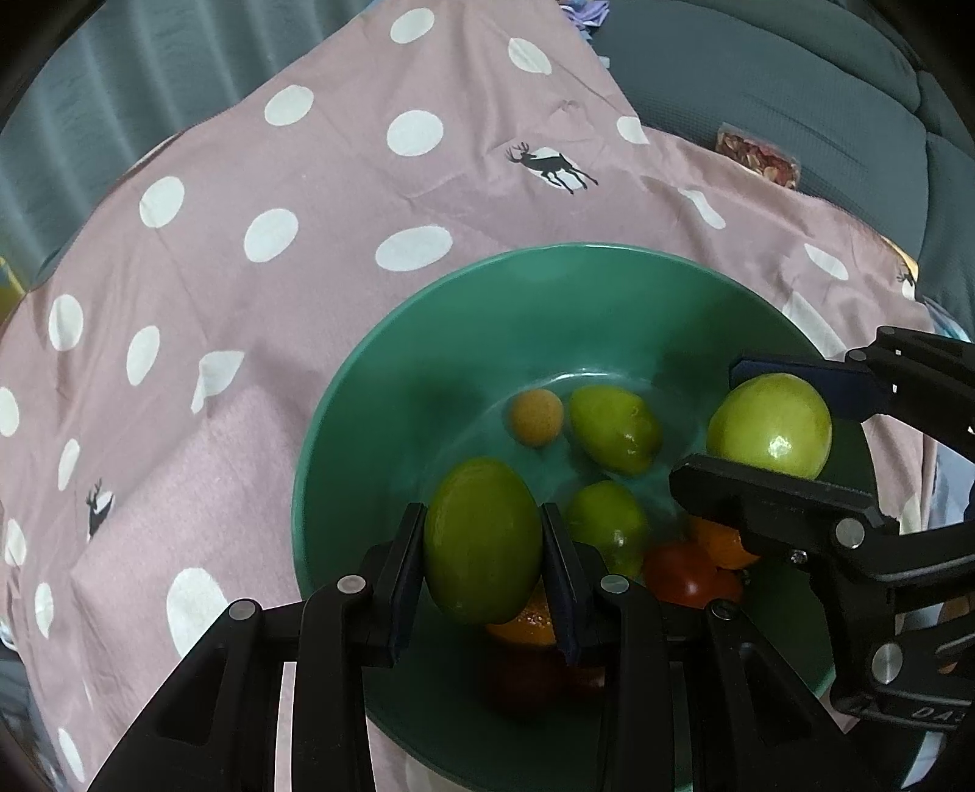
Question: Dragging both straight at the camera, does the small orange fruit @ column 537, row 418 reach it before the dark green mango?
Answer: no

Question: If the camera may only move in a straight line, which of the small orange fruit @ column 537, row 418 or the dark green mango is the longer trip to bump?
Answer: the small orange fruit

